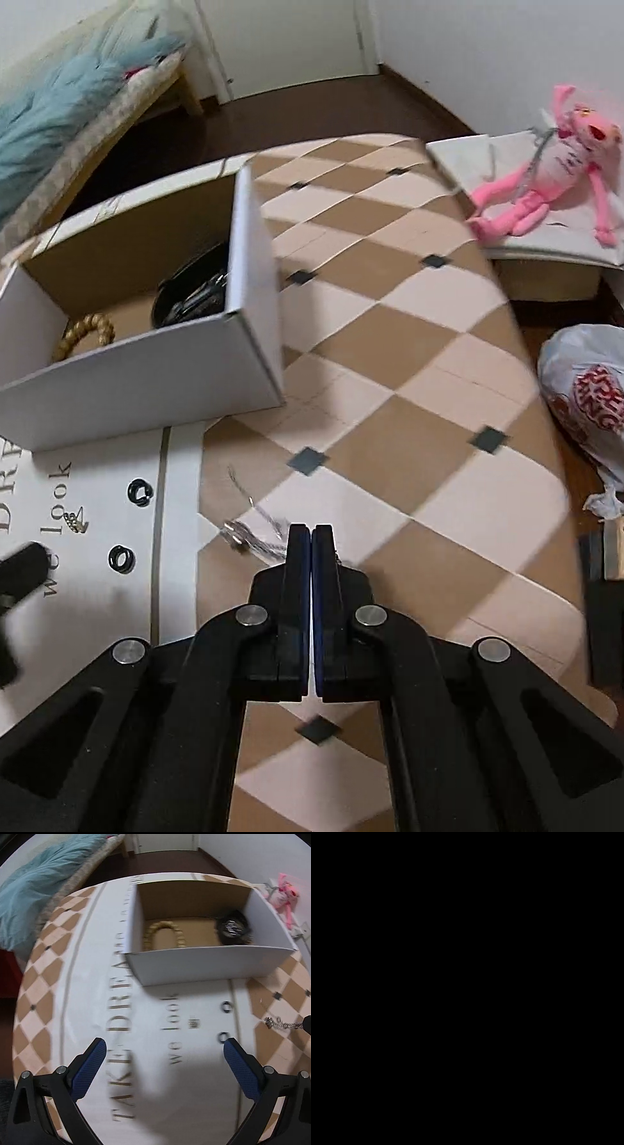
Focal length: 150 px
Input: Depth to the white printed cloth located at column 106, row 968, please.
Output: 19.4 cm.
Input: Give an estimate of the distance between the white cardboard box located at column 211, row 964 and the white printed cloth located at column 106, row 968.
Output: 13.6 cm.
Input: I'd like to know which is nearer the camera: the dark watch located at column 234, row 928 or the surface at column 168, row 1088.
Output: The surface at column 168, row 1088.
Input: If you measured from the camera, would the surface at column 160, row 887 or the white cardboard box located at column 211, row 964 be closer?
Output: The white cardboard box located at column 211, row 964.
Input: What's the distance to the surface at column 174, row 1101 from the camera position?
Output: 12.5 cm.
